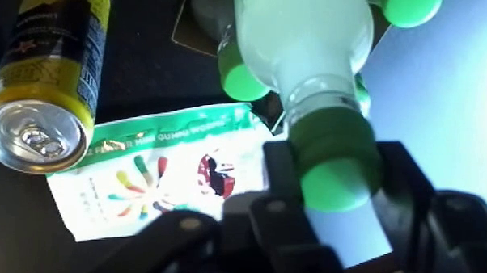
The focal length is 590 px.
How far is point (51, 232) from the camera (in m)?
0.59
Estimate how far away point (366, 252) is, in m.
0.65
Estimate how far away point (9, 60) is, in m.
0.32
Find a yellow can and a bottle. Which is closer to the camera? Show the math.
Yellow can: pixel (40, 107), depth ≈ 29.9 cm
Bottle: pixel (302, 8), depth ≈ 19.7 cm
Comparison: 19.7 < 29.9
Closer: bottle
